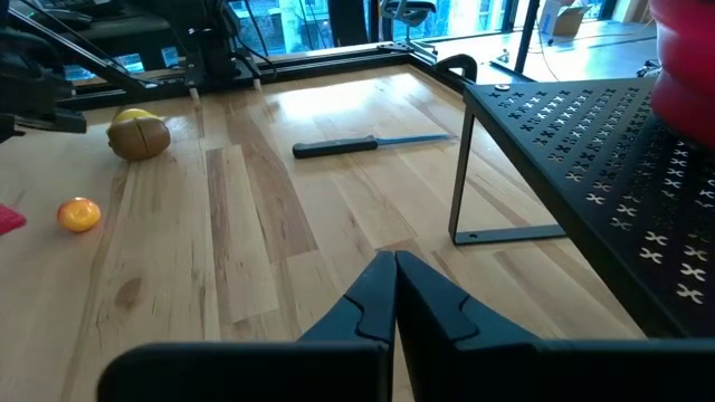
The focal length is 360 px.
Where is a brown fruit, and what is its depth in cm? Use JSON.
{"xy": [140, 137], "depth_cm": 43.2}
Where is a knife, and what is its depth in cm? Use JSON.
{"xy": [346, 145], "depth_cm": 45.3}
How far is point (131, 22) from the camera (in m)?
0.819
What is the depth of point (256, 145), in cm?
47.7
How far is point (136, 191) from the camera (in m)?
0.395
